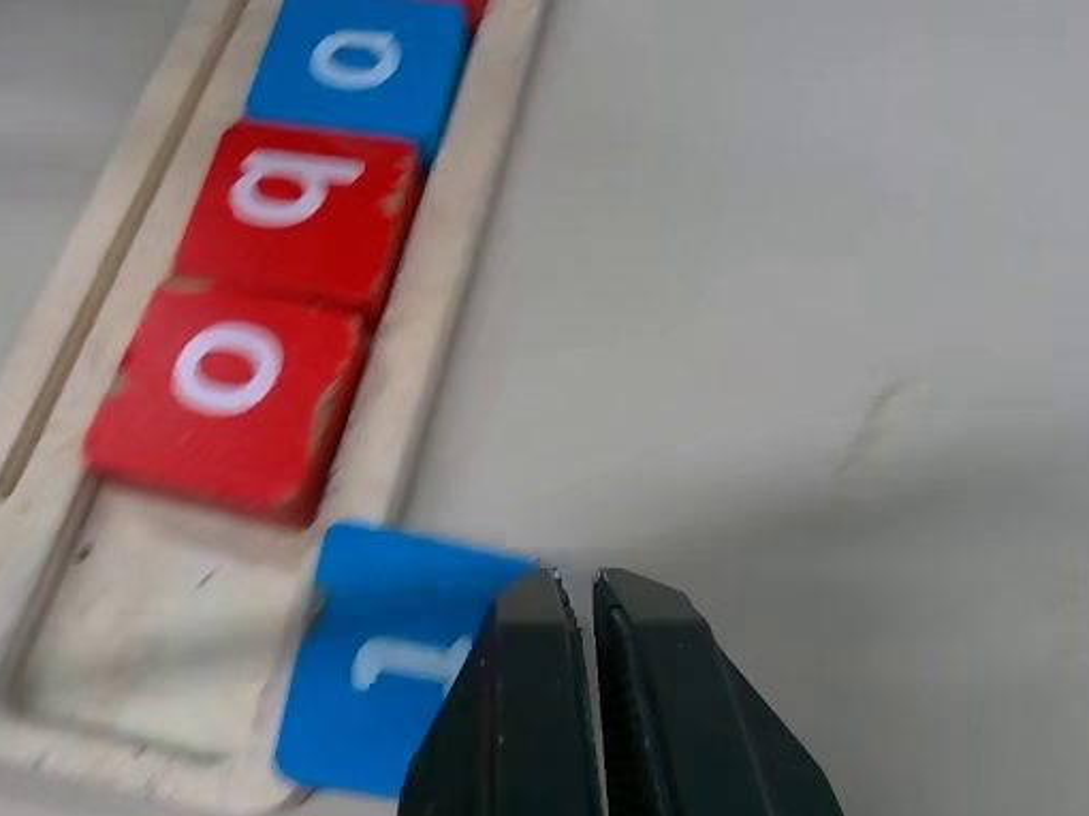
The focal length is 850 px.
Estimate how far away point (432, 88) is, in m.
0.135
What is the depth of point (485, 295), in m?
0.133
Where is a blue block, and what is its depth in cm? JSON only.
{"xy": [351, 65], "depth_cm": 13.6}
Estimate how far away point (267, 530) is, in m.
0.117
